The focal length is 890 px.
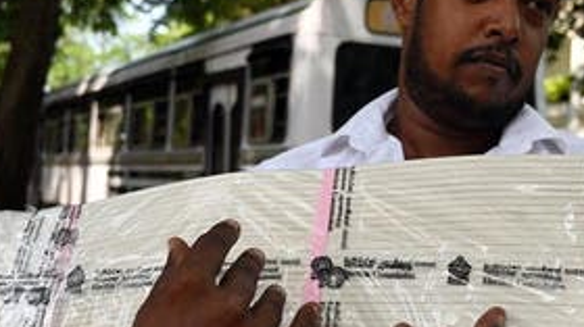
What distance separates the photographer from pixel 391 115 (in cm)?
177

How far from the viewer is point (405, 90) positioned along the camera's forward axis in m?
1.65

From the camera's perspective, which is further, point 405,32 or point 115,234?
point 405,32

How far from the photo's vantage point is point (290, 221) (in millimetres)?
1173

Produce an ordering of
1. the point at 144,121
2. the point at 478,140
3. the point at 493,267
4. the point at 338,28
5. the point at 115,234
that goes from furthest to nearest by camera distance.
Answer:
the point at 144,121
the point at 338,28
the point at 478,140
the point at 115,234
the point at 493,267

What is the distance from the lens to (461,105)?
59.2 inches

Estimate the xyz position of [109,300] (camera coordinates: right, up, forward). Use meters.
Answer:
(-0.25, -0.19, 1.24)

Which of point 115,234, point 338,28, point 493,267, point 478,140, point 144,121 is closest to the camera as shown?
point 493,267

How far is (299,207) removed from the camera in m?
1.18

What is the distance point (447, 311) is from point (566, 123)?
18.3 metres

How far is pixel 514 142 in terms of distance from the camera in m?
1.50

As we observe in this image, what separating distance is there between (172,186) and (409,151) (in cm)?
54

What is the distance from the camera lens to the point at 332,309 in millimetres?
1097

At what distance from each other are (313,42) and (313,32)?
0.30ft

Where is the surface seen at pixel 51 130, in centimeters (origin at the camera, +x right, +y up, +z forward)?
(-485, 67, 1839)

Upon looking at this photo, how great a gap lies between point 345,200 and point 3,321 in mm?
568

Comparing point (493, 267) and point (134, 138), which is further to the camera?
point (134, 138)

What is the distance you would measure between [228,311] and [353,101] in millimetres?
6927

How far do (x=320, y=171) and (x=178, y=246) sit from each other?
253mm

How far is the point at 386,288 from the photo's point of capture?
3.58 ft

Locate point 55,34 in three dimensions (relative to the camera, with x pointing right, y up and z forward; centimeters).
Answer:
(-220, 121, 854)

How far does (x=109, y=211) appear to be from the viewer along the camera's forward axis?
1345 mm

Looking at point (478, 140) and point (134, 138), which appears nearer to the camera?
point (478, 140)
